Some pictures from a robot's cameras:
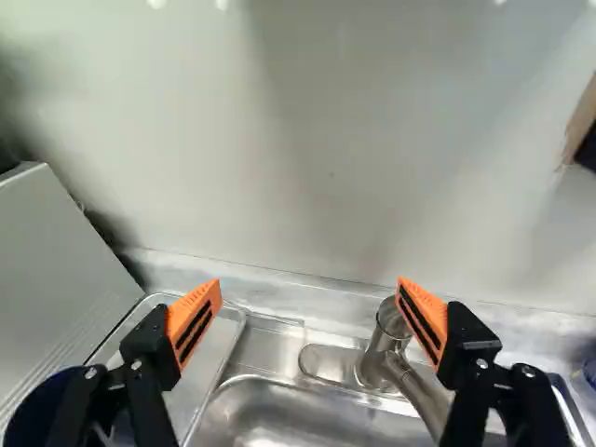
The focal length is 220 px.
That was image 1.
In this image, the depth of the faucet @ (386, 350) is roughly 0.283 m.
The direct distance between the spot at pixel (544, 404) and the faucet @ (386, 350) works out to 0.214 m.
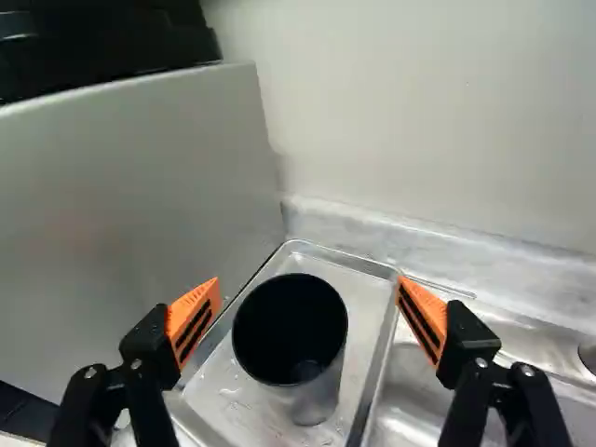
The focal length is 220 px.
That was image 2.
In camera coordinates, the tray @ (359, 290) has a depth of 0.383 m.
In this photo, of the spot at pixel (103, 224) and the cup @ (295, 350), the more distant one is the cup @ (295, 350).
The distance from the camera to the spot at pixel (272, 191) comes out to 0.374 m.
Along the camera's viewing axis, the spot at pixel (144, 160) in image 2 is 0.190 m out.
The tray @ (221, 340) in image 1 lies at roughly 0.421 m from the camera.
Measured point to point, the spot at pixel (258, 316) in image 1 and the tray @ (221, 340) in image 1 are 0.079 m apart.
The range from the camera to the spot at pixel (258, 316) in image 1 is 0.459 m.
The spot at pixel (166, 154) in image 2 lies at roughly 0.206 m from the camera.
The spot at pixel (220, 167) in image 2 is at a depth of 0.266 m.
